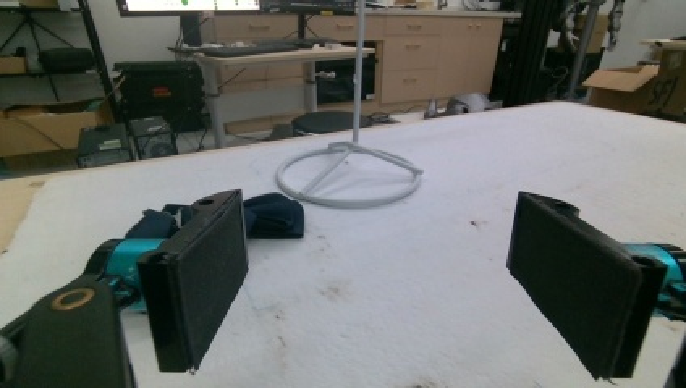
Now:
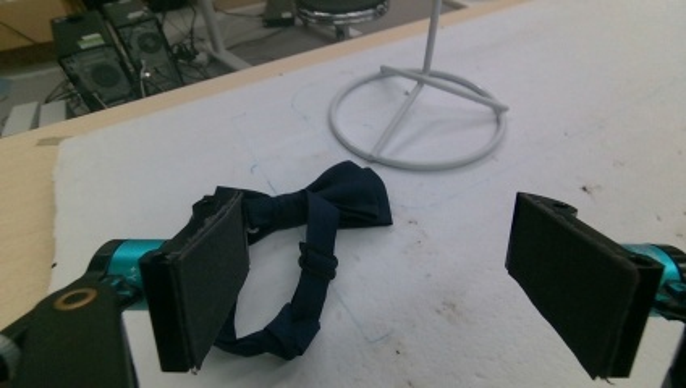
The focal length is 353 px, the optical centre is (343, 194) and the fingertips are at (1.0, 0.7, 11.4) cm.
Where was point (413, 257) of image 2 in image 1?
[313, 259]
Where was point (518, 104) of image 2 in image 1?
[434, 171]
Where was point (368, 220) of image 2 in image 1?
[281, 228]
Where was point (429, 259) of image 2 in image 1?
[327, 260]
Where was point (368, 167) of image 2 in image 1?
[295, 200]
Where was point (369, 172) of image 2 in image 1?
[294, 202]
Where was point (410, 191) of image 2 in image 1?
[326, 218]
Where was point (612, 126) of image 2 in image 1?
[507, 187]
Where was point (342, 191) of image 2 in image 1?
[266, 208]
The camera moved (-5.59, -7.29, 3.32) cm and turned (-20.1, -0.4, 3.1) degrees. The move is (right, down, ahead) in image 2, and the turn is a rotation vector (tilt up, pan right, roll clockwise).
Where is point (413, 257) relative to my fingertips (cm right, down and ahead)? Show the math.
Same point in image 1: (313, 259)
Lens distortion: small
Without the rotation = (313, 259) rotated by (20.1, 0.4, -3.1) degrees = (316, 135)
Disparity in y = 135 − 257 = -122 px
Pixels from centre = 135 − 194 = -59 px
Depth = (focal length × move down − pixels from centre × move ahead) / disparity = (353 × (-7.29) − (-59) × 3.32) / (-122) = (-2573.37 − (-195.88)) / (-122) = -2377.49 / (-122) = 19.5 cm
Right of the camera = (x − centre x) × depth / focal length = (413 − 343) × 19.5 / 353 = 3.9 cm
Down from the camera = (y − centre y) × depth / focal length = (257 − 194) × 19.5 / 353 = 3.5 cm
From the fingertips = (right, down, depth) − fingertips = (3.9, 3.5, 19.5) − (1.0, 0.7, 11.4) = (2.9, 2.8, 8.1) cm
Is that point where the fingertips would close? no
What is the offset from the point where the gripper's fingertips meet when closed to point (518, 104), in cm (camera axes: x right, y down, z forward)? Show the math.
Same point in image 1: (434, 171)
Lens distortion: small
Without the rotation = (434, 171) rotated by (20.1, 0.4, -3.1) degrees = (440, 32)
Disparity in x = 440 − 518 = -78 px
Pixels from centre = 440 − 343 = 97 px
Depth = (focal length × move right − pixels from centre × move ahead) / disparity = (353 × (-5.59) − 97 × 3.32) / (-78) = (-1973.27 − 322.04) / (-78) = -2295.31 / (-78) = 29.4 cm
Right of the camera ≈ 14.7 cm
Down from the camera ≈ -7.6 cm
From the fingertips = (right, down, depth) − fingertips = (14.7, -7.6, 29.4) − (1.0, 0.7, 11.4) = (13.7, -8.3, 18.0) cm
Is that point where the fingertips would close? no
